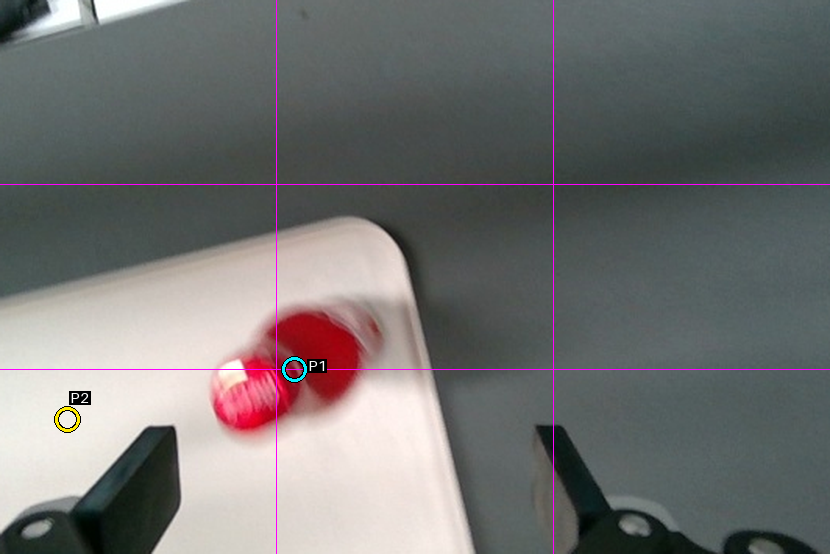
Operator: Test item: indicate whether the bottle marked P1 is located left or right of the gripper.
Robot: Looks like left.
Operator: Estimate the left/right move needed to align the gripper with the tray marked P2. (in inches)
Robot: Probably 7.8 in left.
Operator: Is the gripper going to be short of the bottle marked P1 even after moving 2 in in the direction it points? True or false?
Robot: true
